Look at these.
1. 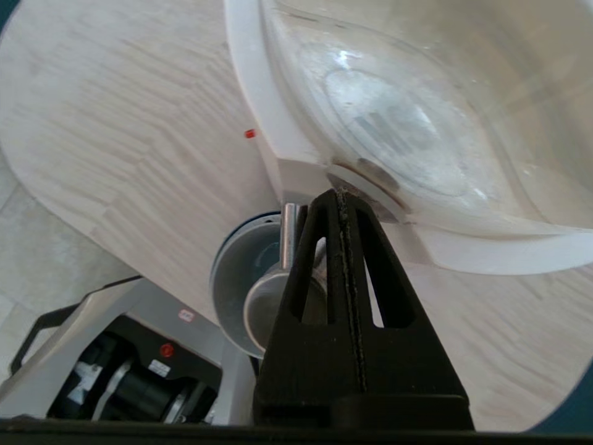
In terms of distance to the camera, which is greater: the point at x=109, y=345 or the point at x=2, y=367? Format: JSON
{"answer": "point at x=2, y=367"}

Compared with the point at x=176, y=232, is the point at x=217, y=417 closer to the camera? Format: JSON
{"answer": false}

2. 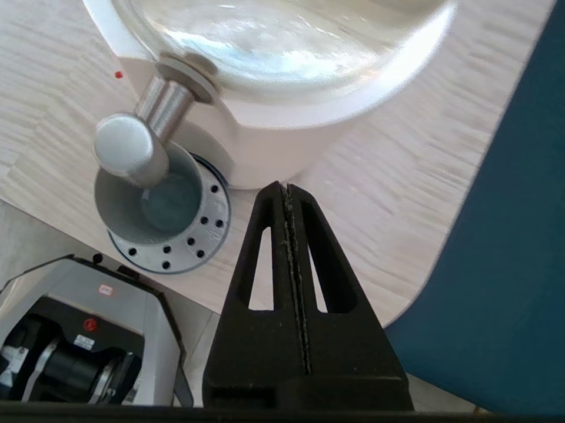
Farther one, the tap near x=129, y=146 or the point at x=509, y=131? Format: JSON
{"answer": "point at x=509, y=131"}

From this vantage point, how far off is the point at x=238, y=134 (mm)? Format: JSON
{"answer_mm": 216}

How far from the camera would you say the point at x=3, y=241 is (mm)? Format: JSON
{"answer_mm": 1084}

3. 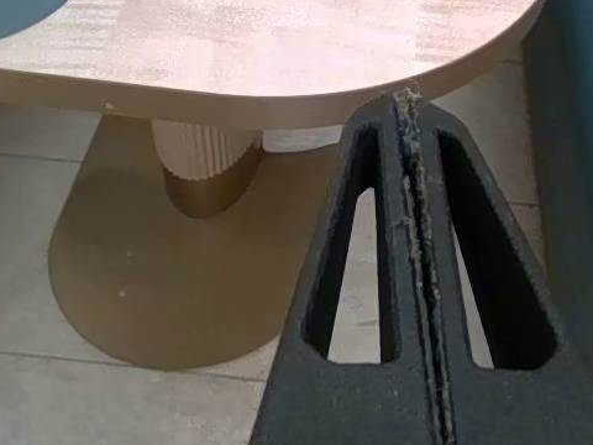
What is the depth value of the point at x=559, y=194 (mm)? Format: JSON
{"answer_mm": 855}

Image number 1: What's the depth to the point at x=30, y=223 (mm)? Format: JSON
{"answer_mm": 1182}

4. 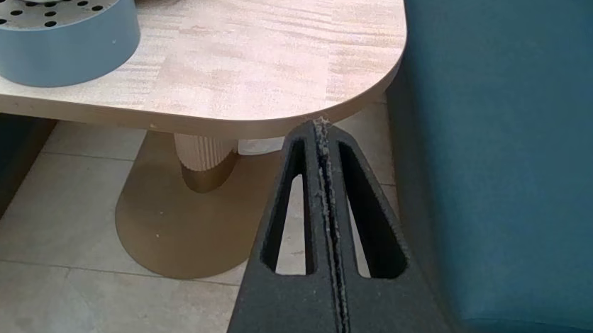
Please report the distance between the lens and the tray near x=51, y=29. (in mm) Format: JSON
{"answer_mm": 293}

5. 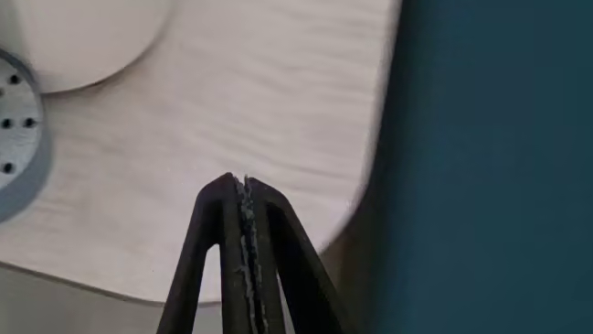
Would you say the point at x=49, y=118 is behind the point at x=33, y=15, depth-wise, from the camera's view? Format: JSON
{"answer": true}

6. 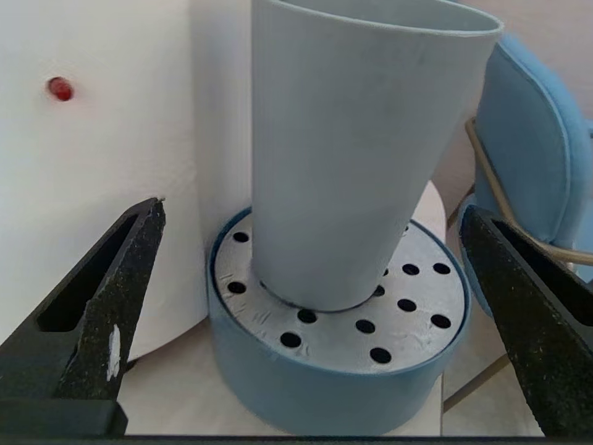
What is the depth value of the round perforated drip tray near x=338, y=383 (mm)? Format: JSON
{"answer_mm": 151}

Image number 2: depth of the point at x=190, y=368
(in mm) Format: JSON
{"answer_mm": 1059}

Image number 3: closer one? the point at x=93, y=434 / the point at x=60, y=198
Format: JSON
{"answer": "point at x=93, y=434"}

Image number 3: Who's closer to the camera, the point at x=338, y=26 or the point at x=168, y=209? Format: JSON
{"answer": "point at x=338, y=26"}

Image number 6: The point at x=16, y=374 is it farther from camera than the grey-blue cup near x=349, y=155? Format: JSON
{"answer": false}

